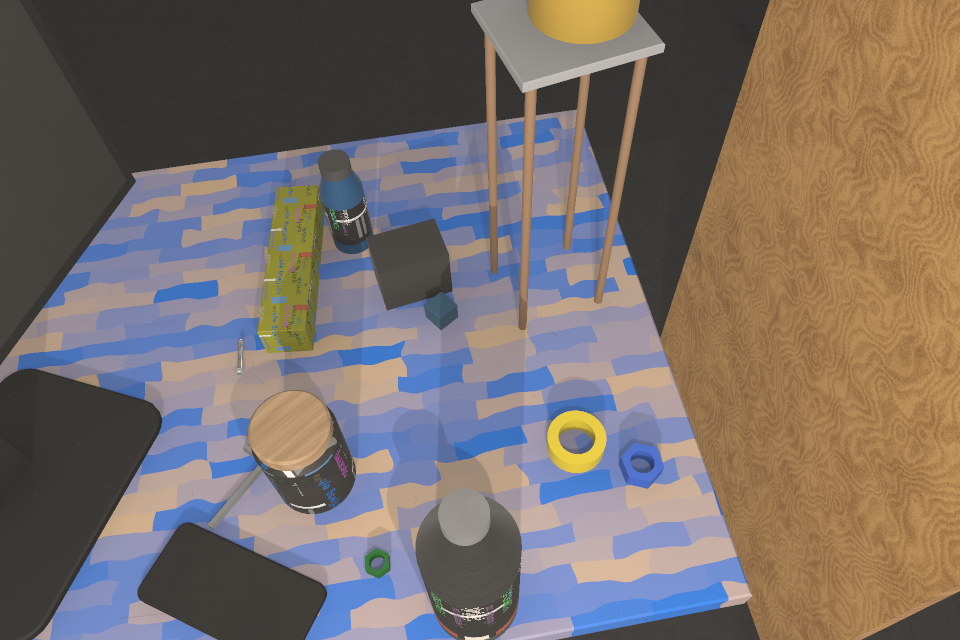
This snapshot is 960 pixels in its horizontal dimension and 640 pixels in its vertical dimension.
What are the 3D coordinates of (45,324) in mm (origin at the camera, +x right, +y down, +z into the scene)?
(-438, 5, 768)

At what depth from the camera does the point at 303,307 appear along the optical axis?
2.373ft

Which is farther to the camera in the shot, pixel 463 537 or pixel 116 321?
pixel 116 321

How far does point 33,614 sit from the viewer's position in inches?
23.78

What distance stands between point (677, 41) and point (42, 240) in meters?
1.744

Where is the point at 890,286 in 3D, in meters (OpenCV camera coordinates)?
(0.385, -0.031, 0.714)

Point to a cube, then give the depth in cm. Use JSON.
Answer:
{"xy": [441, 310], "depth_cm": 73.6}

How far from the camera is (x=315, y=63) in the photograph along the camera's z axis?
197.0 cm

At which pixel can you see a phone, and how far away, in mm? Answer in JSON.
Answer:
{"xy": [230, 589], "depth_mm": 612}

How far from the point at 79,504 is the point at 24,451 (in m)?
0.081

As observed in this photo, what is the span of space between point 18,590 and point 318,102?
1.482 m

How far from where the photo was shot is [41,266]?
2.032 feet

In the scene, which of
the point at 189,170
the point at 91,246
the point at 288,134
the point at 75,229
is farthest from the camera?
the point at 288,134

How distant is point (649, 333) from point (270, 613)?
420 millimetres

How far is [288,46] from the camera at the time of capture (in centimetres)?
201.1

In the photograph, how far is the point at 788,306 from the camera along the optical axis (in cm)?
92.0

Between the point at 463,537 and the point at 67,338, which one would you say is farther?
the point at 67,338

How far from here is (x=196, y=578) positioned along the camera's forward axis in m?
0.618

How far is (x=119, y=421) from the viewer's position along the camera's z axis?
0.695 metres
